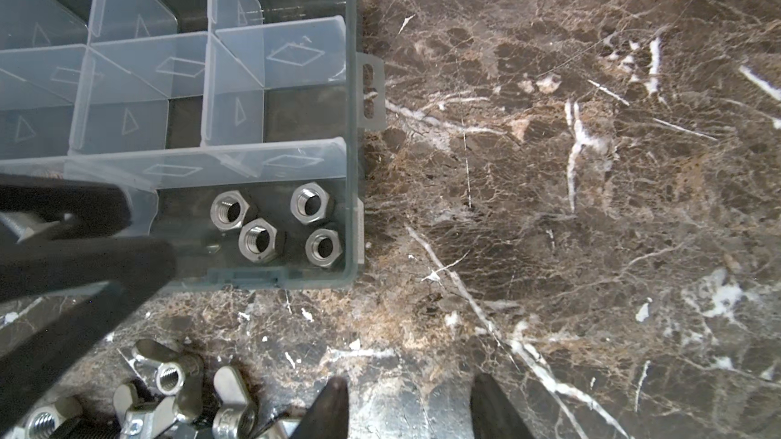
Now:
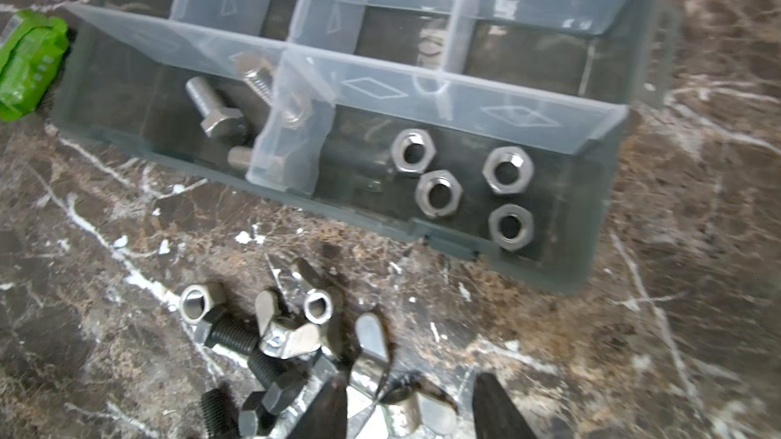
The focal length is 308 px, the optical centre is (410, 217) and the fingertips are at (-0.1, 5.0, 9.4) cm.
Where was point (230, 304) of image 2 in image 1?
[88, 412]
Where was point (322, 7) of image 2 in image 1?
[112, 112]
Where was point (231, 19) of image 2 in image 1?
[23, 144]
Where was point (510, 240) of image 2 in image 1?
[325, 258]
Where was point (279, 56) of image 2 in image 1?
[63, 169]
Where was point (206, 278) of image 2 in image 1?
[57, 396]
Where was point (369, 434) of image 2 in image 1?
out of view
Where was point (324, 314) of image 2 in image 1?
[176, 383]
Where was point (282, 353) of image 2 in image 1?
[143, 438]
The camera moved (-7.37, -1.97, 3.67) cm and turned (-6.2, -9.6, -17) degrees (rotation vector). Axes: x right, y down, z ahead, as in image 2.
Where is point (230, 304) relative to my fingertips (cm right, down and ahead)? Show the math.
Same point in image 1: (88, 412)
Lens distortion: small
With the camera's turn undone = (88, 412) rotated by (6.2, 9.6, 17) degrees = (161, 269)
Shift in x = 161 - 230 = -69 px
Pixels from centre = 161 - 410 = -249 px
Depth = (focal length * move right - pixels from centre * move ahead) / shift = (308 * (-7.37) - (-249) * 3.67) / (-69) = (-2269.96 - (-913.83)) / (-69) = -1356.13 / (-69) = 19.7 cm
Right of the camera ~ -11.6 cm
Down from the camera ~ 5.2 cm
From the fingertips = (right, down, depth) - fingertips = (-11.6, 5.2, 19.7) - (-0.1, 5.0, 9.4) = (-11.5, 0.2, 10.3) cm
Would the fingertips close on that exact spot? no
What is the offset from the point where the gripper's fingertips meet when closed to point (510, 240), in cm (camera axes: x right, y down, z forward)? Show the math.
Same point in image 1: (325, 258)
Lens distortion: small
With the camera's turn undone = (325, 258) rotated by (6.2, 9.6, 17) degrees = (375, 206)
Shift in x = 375 - 510 = -135 px
Pixels from centre = 375 - 410 = -35 px
Depth = (focal length * move right - pixels from centre * move ahead) / shift = (308 * (-7.37) - (-35) * 3.67) / (-135) = (-2269.96 - (-128.45)) / (-135) = -2141.51 / (-135) = 15.9 cm
Right of the camera = (x - centre x) * depth / focal length = (510 - 410) * 15.9 / 308 = 5.2 cm
Down from the camera = (y - centre y) * depth / focal length = (240 - 217) * 15.9 / 308 = 1.2 cm
From the fingertips = (right, down, depth) - fingertips = (5.2, 1.2, 15.9) - (-0.1, 5.0, 9.4) = (5.3, -3.8, 6.5) cm
Would the fingertips close on that exact spot? no
